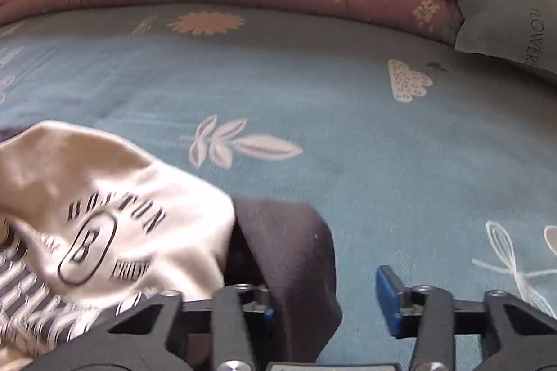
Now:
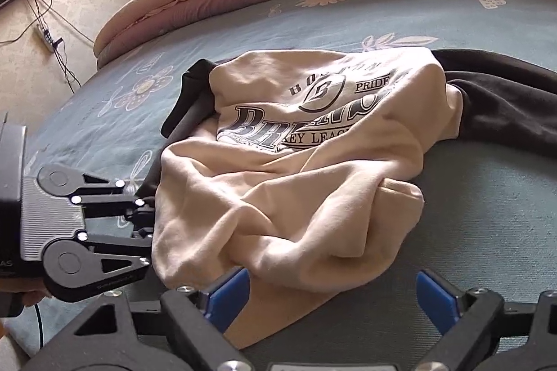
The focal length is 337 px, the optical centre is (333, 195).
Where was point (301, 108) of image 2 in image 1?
[59, 272]
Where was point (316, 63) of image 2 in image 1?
[112, 165]
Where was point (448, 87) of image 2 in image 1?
hidden
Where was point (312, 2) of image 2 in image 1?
[188, 26]
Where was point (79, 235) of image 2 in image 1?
out of view
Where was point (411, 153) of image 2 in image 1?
out of view
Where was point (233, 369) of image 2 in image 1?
on the gripper
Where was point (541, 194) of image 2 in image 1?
out of view
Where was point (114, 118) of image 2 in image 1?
out of view
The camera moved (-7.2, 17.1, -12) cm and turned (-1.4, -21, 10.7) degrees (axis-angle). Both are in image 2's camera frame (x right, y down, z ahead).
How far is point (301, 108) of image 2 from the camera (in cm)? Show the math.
In image 1: (59, 272)
Lens distortion: too large to triangulate
Depth by eye ≈ 35.3 cm
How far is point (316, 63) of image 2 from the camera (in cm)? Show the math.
In image 1: (112, 165)
Lens distortion: too large to triangulate
Depth by eye ≈ 42.0 cm
